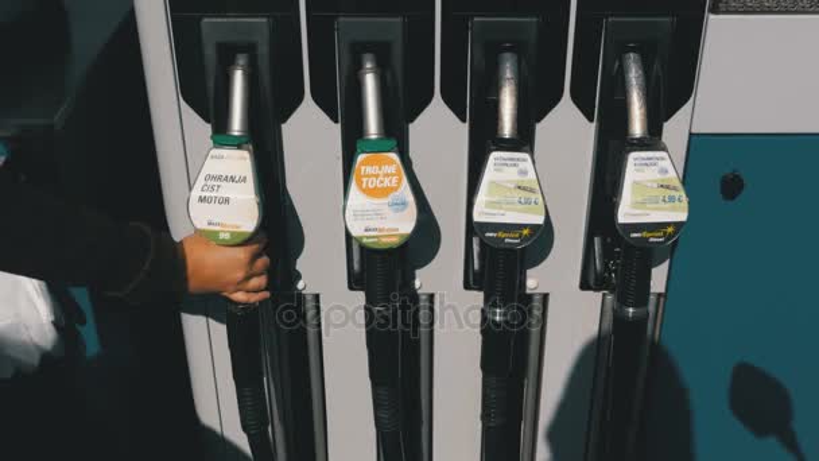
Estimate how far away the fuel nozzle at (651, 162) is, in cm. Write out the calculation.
Endpoints: (637, 52), (636, 246)
Actual size ≈ 21.7 cm
Size in pixels = √((637 − 636)² + (246 − 52)²) = 194 px
Focal length ≈ 840 px
Depth = focal length × actual size / size in pixels = 840 × 21.7 / 194 = 94.0 cm
